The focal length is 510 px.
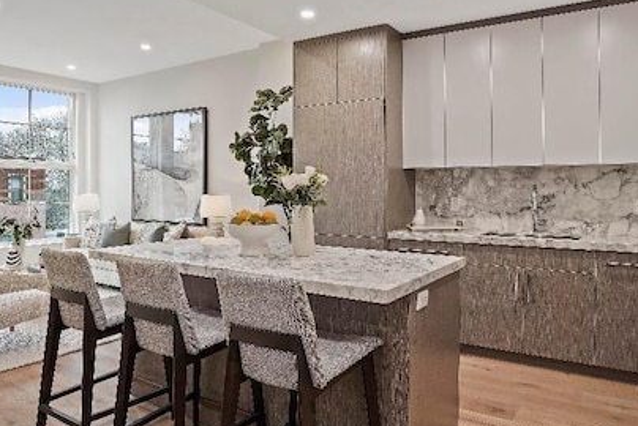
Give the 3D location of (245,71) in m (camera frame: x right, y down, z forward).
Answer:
(-0.89, -1.72, 6.14)

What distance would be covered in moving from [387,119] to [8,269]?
12.5 ft

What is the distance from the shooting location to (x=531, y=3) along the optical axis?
12.5ft

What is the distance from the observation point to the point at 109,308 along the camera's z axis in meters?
2.77

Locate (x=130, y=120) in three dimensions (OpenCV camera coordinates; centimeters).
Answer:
(-275, -136, 741)

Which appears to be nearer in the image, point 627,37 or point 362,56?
point 627,37

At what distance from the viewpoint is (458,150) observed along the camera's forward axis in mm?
4359

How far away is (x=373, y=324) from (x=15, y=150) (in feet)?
21.8

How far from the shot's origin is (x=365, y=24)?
14.2ft

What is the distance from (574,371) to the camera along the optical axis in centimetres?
371

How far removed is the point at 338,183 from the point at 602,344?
2324mm

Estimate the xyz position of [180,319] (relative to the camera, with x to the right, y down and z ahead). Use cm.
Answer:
(-57, 44, 214)

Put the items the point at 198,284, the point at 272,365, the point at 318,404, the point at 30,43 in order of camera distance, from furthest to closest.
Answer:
the point at 30,43, the point at 198,284, the point at 318,404, the point at 272,365

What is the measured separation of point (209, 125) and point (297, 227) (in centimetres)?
415

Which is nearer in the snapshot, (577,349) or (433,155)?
(577,349)

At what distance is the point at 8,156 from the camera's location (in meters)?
6.93

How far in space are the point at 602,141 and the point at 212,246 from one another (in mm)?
2907

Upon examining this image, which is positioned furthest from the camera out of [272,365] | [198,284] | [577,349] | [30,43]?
[30,43]

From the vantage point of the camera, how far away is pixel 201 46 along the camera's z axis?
5.90m

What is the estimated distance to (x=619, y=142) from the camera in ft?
12.2

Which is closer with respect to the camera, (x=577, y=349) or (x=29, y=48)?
(x=577, y=349)

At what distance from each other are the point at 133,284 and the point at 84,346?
0.52m

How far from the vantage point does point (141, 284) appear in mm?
2211
